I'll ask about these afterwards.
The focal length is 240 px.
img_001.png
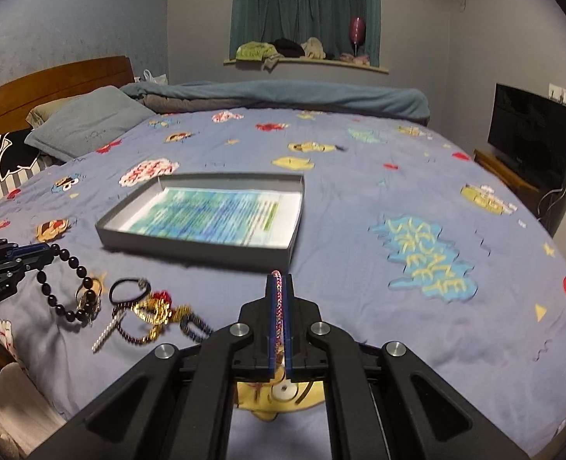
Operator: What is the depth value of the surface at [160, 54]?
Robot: 1715mm
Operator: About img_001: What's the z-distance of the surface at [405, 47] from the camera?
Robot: 1590mm
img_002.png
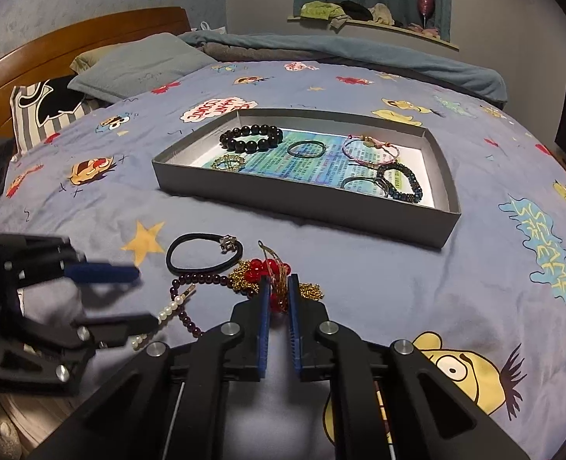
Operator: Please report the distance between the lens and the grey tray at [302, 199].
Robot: 179mm
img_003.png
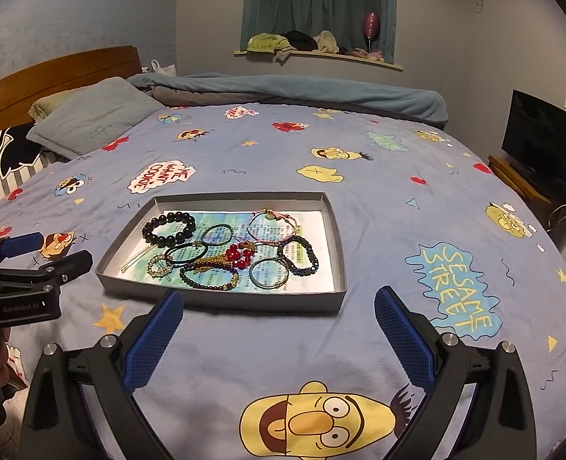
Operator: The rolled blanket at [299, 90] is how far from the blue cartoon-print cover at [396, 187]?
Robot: 873mm
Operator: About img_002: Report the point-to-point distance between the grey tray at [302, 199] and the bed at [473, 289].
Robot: 149mm
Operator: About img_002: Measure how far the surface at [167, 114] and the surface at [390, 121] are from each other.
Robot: 462mm
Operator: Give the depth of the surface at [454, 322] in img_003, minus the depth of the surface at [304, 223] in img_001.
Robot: -119mm
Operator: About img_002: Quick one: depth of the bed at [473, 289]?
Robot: 129mm
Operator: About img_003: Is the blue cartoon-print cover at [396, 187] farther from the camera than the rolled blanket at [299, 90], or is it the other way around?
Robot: the rolled blanket
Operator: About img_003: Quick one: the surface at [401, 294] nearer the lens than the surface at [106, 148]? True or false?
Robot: true
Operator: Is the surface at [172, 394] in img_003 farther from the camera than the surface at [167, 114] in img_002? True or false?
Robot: false
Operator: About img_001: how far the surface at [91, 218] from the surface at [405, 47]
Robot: 2670mm
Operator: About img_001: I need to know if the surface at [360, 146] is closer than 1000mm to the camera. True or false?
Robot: true
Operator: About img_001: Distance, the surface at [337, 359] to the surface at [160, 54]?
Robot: 2769mm
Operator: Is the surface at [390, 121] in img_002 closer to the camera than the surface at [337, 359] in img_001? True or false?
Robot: false
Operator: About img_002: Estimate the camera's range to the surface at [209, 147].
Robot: 310mm
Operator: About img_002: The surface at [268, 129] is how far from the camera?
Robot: 326mm
